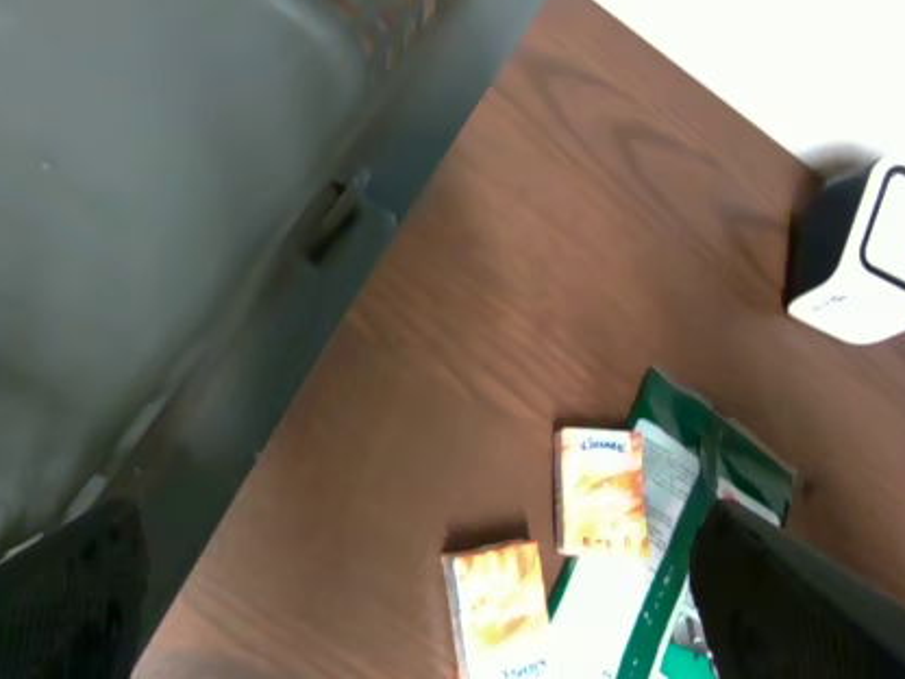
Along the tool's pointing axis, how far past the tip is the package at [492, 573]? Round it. I'd say 8 inches.
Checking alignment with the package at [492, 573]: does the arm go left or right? That's right.
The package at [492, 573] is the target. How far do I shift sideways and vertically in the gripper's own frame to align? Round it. Shift 2 inches to the right and 9 inches down.
